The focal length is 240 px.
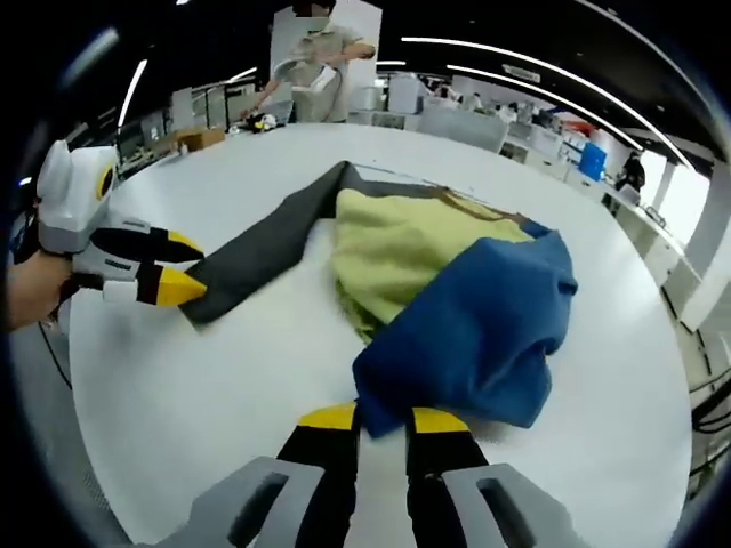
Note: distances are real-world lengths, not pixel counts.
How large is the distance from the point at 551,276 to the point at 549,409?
8.9cm

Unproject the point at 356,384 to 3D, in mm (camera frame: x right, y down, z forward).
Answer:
(-10, 46, 117)

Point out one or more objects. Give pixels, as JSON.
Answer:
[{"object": "person", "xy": [314, 57]}]

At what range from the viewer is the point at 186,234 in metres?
0.24

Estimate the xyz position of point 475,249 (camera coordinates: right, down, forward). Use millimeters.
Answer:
(52, -23, 120)

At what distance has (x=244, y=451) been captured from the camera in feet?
0.31

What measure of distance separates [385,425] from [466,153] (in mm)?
747

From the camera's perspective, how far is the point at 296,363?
0.454ft

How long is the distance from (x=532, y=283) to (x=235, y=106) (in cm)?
512.6

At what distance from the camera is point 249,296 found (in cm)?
17.5

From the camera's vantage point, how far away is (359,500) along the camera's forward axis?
86 mm

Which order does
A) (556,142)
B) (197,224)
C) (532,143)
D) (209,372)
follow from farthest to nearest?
(532,143) > (556,142) > (197,224) > (209,372)

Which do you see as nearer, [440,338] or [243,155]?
[440,338]

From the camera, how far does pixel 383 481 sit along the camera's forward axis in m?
0.09

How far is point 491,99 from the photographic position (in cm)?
383.2

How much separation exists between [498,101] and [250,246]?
6366mm

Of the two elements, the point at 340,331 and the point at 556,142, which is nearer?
the point at 340,331

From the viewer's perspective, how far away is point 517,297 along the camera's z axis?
4.18 inches
